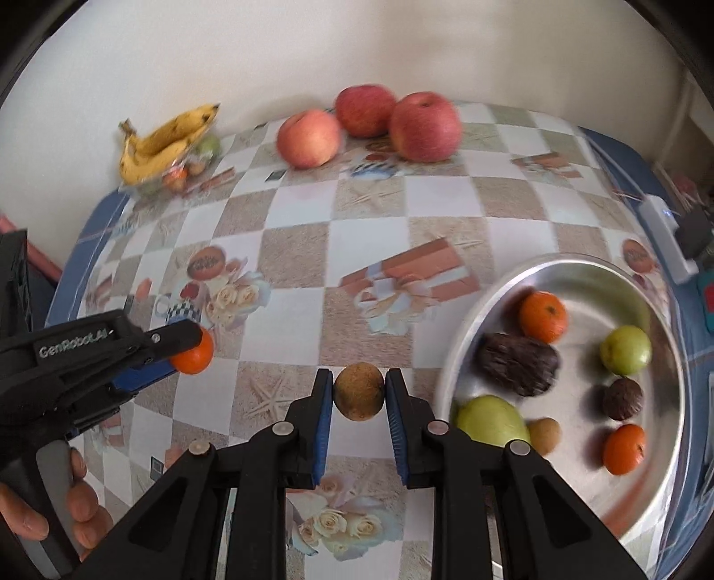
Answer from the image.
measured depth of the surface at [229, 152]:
33.6cm.
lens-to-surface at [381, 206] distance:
22.2cm.
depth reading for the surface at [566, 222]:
18.3cm.
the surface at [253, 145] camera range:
32.8cm.
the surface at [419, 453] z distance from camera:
7.2cm.
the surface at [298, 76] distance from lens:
28.4cm.
